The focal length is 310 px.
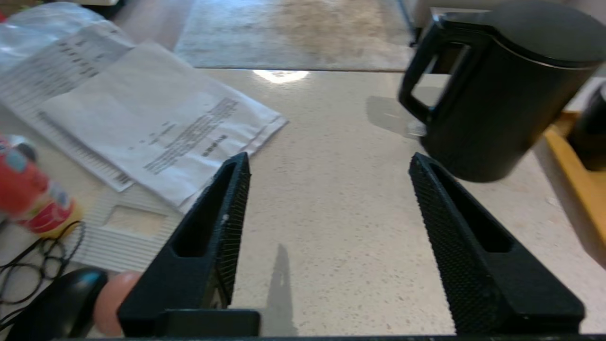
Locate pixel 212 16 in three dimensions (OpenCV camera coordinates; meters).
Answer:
(-0.669, -1.156, 2.197)

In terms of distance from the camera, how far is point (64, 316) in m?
0.30

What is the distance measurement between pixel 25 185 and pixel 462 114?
1.612 ft

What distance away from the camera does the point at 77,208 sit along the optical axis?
1.239 ft

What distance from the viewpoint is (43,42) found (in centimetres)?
48.5

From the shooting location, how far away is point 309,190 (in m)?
0.41

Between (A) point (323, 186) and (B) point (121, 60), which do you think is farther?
(B) point (121, 60)

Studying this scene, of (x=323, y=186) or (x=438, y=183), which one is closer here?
(x=438, y=183)

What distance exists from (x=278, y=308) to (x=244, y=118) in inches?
11.19

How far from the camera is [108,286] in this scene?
302mm

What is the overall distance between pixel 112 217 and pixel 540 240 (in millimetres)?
539

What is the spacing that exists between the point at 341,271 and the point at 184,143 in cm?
28.6

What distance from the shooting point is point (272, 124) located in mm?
471

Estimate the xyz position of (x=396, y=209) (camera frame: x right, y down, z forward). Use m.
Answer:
(0.120, 0.045, 0.395)

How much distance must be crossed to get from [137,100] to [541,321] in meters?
0.55

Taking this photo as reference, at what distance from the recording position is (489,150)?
0.38m

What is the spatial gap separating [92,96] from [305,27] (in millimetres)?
1912

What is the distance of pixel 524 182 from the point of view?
422mm

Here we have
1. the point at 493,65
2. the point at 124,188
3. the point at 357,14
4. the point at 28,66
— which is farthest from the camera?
the point at 357,14

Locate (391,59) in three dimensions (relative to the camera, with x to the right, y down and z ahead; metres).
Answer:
(0.552, -0.735, 1.921)

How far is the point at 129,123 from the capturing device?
0.46 m

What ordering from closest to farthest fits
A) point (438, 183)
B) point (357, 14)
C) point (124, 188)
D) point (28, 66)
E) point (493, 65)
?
1. point (438, 183)
2. point (493, 65)
3. point (124, 188)
4. point (28, 66)
5. point (357, 14)
